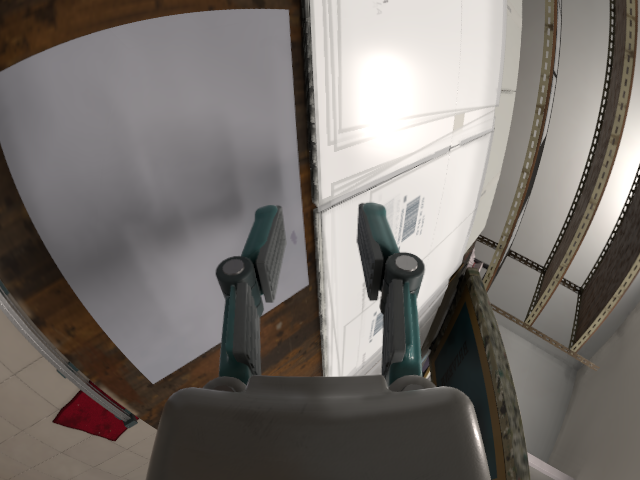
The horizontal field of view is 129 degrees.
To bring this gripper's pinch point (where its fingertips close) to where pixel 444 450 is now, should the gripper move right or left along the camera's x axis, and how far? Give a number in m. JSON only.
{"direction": "right", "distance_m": 0.023}

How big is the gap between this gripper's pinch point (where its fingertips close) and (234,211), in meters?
0.059

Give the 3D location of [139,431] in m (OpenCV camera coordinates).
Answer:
(-1.022, 1.084, 1.115)

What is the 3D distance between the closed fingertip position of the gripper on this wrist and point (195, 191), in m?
0.071

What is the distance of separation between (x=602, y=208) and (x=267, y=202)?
3388 mm

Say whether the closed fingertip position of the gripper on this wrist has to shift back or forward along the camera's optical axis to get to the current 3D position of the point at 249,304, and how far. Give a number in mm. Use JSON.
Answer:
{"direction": "back", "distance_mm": 44}

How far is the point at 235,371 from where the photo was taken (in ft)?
0.251

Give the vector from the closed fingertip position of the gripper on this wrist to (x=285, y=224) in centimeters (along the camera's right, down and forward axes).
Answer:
(-2.4, -1.1, 6.0)

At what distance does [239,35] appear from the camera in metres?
0.113

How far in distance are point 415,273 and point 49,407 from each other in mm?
1545

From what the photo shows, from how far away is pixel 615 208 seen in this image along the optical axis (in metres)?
1.730

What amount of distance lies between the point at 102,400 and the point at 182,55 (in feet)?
4.670

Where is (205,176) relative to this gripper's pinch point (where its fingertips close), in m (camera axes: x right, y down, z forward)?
(-0.061, -0.034, 0.003)

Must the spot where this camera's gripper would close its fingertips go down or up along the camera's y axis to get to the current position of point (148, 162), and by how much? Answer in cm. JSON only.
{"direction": "up", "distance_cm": 3.7}

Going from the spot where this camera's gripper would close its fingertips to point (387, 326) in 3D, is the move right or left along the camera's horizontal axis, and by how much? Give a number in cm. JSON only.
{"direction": "right", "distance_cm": 2.2}

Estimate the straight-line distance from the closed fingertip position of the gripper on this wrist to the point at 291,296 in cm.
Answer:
11.5

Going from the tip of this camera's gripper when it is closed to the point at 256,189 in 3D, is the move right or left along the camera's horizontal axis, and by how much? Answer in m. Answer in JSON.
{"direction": "left", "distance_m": 0.039}

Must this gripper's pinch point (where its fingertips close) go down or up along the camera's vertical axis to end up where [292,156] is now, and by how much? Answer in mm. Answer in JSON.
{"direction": "up", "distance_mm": 53}

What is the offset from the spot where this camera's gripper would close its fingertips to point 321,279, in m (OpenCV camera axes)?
(0.001, 0.035, 0.110)

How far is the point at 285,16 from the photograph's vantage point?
0.403ft
